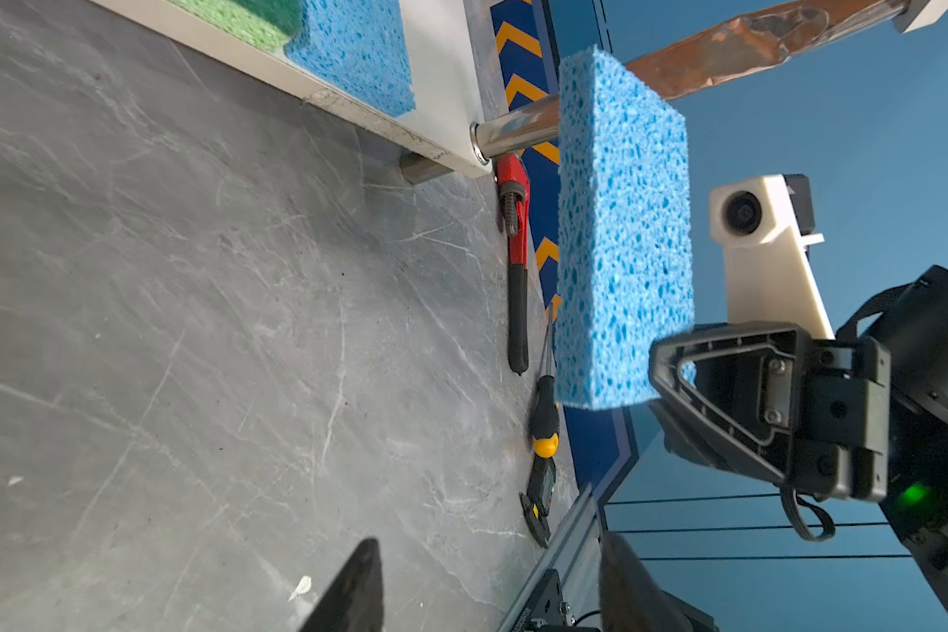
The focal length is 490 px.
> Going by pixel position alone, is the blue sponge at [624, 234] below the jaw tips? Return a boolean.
False.
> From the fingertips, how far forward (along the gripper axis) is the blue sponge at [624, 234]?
Around 12.5 centimetres to go.
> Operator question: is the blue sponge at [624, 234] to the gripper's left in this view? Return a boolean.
False
